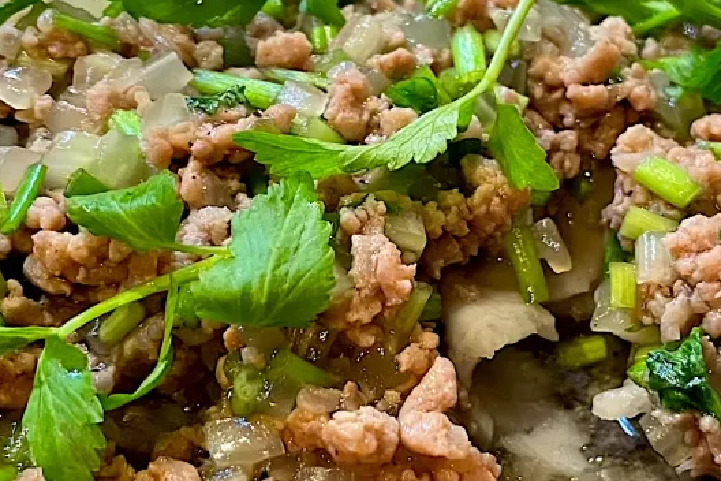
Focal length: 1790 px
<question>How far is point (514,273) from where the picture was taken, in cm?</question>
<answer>32.6</answer>
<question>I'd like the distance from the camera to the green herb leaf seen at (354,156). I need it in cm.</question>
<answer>29.4</answer>
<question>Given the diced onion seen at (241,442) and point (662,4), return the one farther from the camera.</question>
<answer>point (662,4)</answer>
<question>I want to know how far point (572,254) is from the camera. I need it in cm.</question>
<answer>33.7</answer>
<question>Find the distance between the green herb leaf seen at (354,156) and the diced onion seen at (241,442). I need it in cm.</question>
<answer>5.0</answer>
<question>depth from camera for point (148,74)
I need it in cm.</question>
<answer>31.5</answer>
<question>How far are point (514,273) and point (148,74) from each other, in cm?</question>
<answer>7.4</answer>
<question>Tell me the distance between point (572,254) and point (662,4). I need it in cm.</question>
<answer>5.5</answer>
